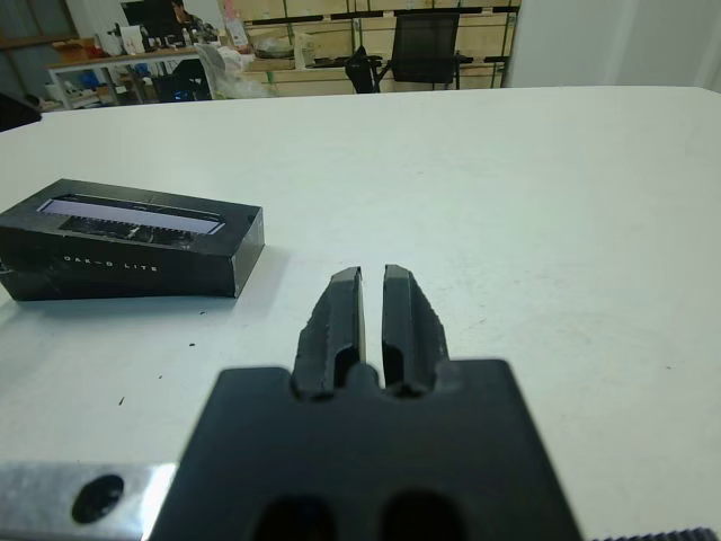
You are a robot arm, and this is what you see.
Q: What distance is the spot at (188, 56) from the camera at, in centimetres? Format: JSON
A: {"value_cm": 272.5}
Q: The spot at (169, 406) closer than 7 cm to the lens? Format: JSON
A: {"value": false}
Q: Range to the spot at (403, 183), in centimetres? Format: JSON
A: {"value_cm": 27.8}
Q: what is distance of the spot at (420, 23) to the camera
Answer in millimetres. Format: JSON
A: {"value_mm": 2051}
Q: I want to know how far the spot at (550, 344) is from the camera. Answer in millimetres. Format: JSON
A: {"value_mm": 138}
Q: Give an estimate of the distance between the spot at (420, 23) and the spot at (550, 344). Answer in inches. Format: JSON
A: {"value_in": 100.4}
